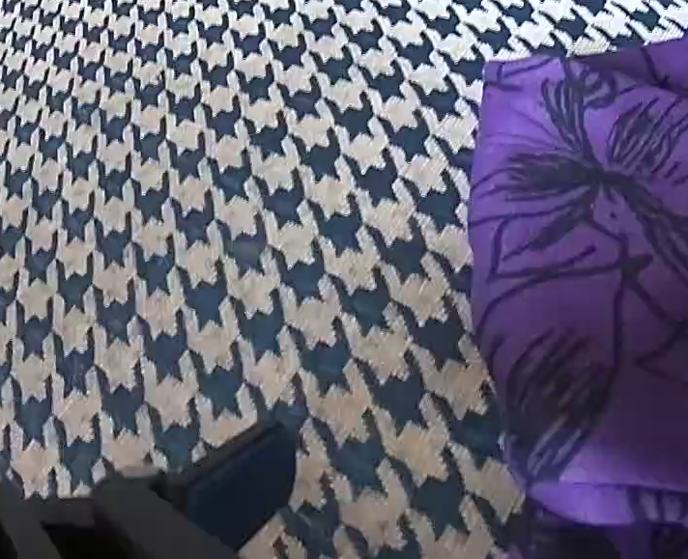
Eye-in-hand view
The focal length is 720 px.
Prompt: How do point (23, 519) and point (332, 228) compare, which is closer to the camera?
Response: point (23, 519)

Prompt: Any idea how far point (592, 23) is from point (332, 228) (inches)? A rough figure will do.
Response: 6 inches

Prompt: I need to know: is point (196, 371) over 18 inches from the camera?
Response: no

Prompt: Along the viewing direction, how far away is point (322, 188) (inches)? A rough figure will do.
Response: 10 inches

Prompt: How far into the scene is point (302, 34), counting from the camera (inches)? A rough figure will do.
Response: 12 inches

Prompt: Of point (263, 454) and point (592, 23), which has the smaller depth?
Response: point (263, 454)

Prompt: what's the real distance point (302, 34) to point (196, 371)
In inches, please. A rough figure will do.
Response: 6 inches

